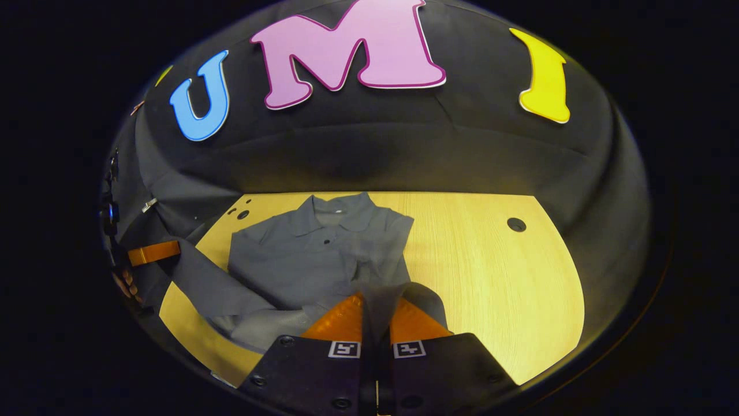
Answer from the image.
(1) How far away from the viewer does the shirt at column 312, row 260 sit, in millimeters? Digits only.
Solution: 337
(2) From this vantage point, how far off is point column 465, row 309, in millimeters? Digits only.
Solution: 226
(3) Distance, point column 236, row 194 to the shirt at column 312, row 260, in millimeters? Digits only.
Solution: 602
(4) From the camera, how far is point column 368, row 166, in millimeters? Digits only.
Solution: 438
(5) Compared with point column 425, row 170, is point column 506, row 305 closer to the camera? Reply YES or NO.
Solution: YES.
(6) Camera-to-point column 236, row 194 range, in millimeters? Digits only.
Solution: 653
